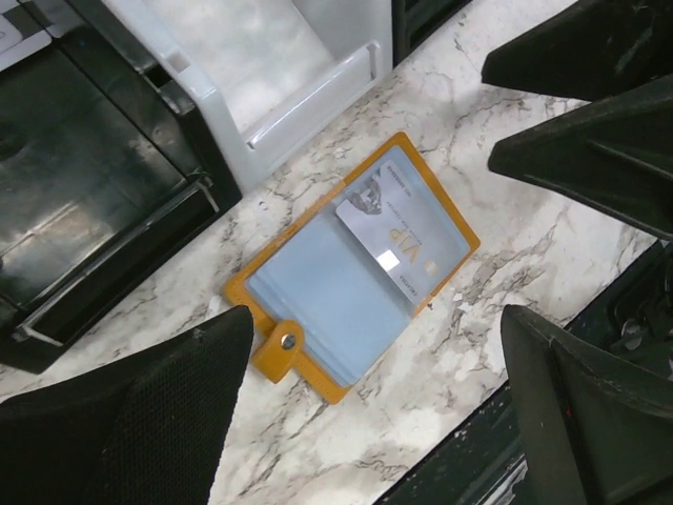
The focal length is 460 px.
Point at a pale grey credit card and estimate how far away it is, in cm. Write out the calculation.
Location: (392, 213)
Edges: (363, 176), (447, 275)
Size in pixels = sqrt((447 - 363)**2 + (275 - 176)**2) = 130 px
Actual size ~ 8.9 cm
Distance from the camera = focal length * actual size / size in pixels = 460 * 8.9 / 130 = 31.5 cm
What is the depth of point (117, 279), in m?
0.203
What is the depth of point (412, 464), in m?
0.322
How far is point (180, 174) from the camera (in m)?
0.246
